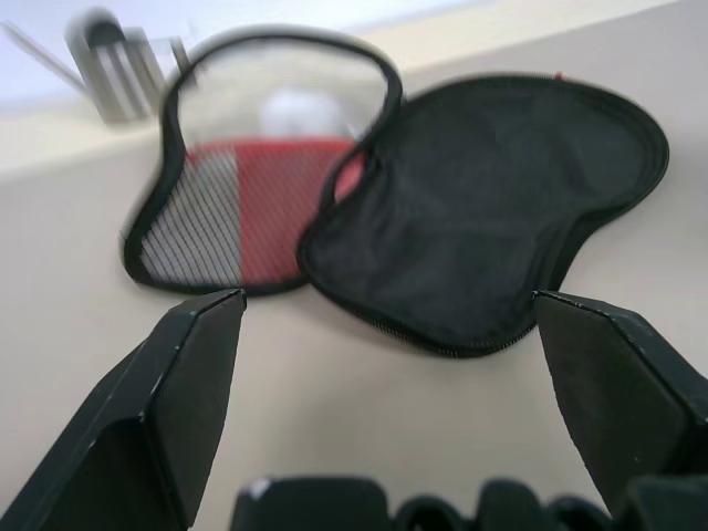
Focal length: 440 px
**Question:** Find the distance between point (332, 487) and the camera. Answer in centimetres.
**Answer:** Somewhere near 5.5 cm.

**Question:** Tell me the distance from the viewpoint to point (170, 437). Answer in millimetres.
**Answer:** Around 63 mm.

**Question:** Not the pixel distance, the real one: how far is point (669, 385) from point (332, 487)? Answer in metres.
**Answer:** Looks like 0.051 m.

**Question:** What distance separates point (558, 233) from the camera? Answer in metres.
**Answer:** I'd estimate 0.217 m.

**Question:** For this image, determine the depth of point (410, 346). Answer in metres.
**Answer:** Point (410, 346) sits about 0.184 m away.

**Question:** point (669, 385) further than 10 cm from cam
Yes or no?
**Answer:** No.

